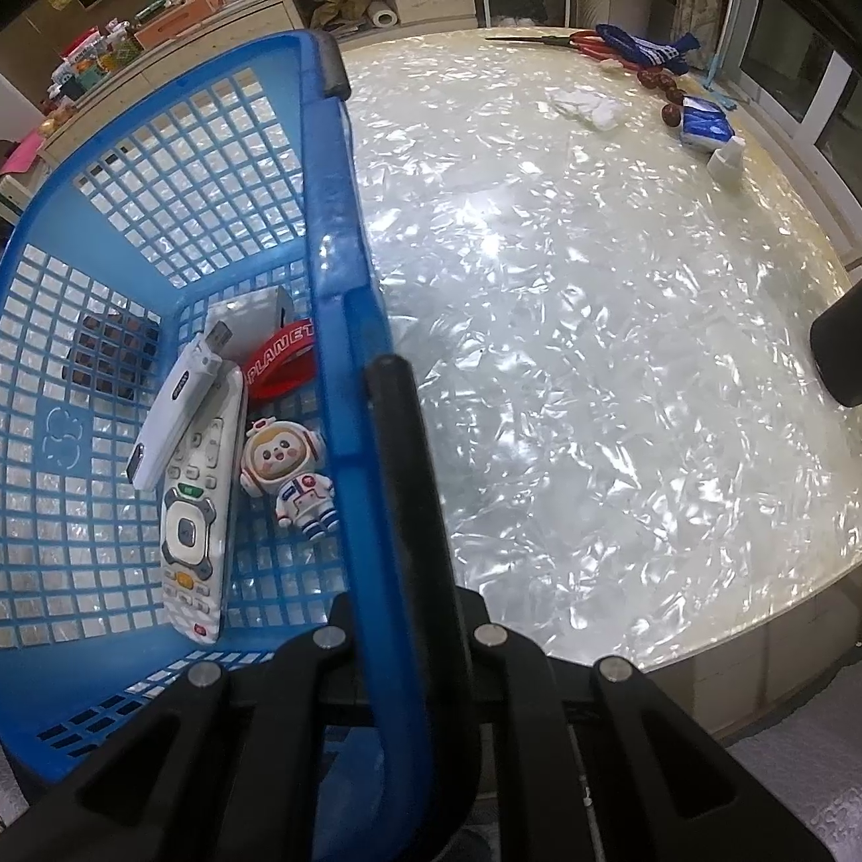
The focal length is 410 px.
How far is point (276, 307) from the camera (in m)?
0.19
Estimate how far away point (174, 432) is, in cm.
17.1
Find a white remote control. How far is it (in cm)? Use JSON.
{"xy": [197, 510], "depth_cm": 17.6}
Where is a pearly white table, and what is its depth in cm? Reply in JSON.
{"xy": [601, 365], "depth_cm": 18.7}
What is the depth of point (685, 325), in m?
0.18
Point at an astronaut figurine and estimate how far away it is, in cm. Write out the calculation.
Location: (288, 475)
Edges: (272, 417), (295, 526)
Apparent size = sqrt((295 - 272)^2 + (526 - 417)^2) = 111 px
Real size: about 5.1 cm
Distance from the camera = focal length * real size / apparent size = 410 * 5.1 / 111 = 18.8 cm
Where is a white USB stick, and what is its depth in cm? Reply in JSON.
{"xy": [177, 412], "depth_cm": 16.9}
